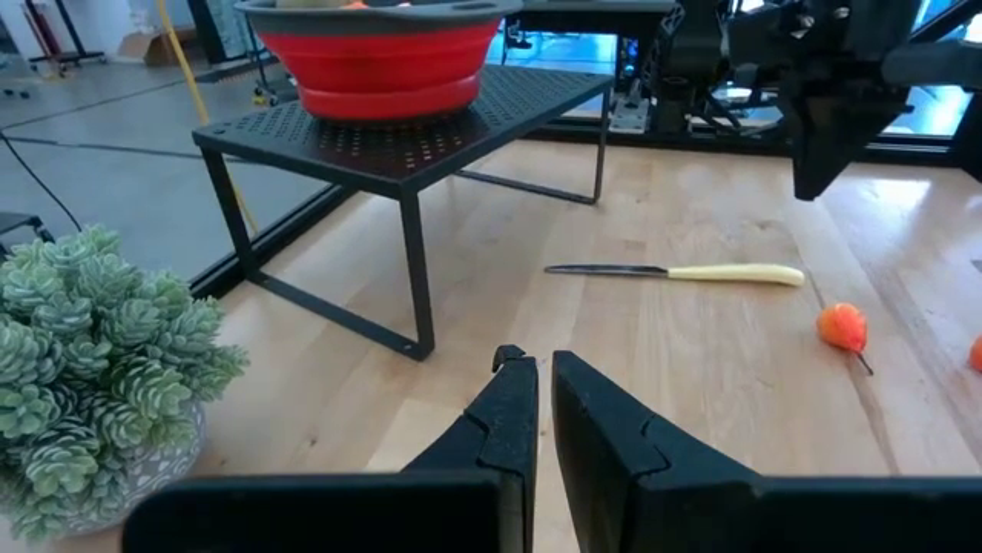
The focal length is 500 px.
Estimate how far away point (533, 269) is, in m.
0.46
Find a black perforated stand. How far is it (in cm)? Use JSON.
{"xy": [390, 160], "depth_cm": 30.9}
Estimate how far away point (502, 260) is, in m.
0.47
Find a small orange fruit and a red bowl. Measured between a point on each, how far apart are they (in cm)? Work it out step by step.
Small orange fruit: at (840, 323), depth ≈ 34.8 cm
Red bowl: at (384, 66), depth ≈ 31.8 cm
Difference across the image ≈ 35.7 cm
Depth difference = 34.8 - 31.8 = 3.0 cm
Total distance = √(difference across the image² + depth difference²) = √(35.7² + 3.0²) = 35.8 cm
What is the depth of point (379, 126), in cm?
35.7
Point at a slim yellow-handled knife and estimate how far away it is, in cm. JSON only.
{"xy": [744, 271], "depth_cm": 42.5}
